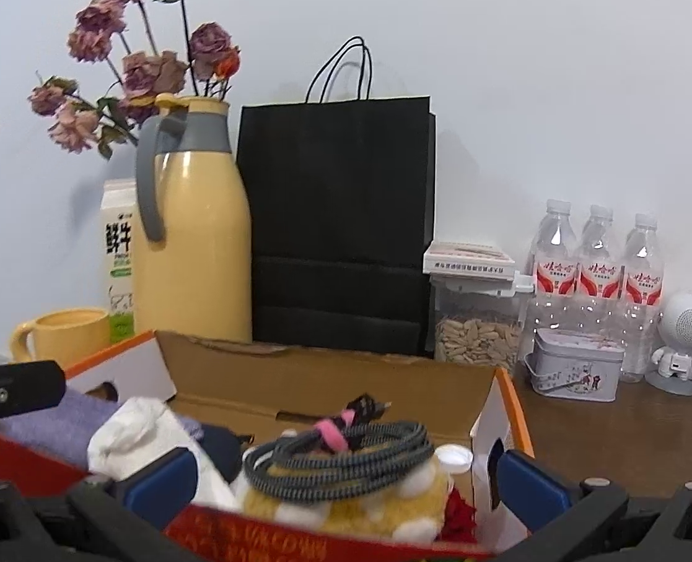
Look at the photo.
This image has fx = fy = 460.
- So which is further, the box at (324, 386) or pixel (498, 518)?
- The box at (324, 386)
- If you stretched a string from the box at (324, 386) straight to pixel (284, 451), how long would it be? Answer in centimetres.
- About 18 centimetres
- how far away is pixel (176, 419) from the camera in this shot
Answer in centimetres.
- About 28 centimetres
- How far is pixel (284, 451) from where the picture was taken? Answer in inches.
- About 8 inches
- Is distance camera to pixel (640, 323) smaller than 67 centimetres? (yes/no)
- Yes
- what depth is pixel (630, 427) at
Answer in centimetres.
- About 40 centimetres
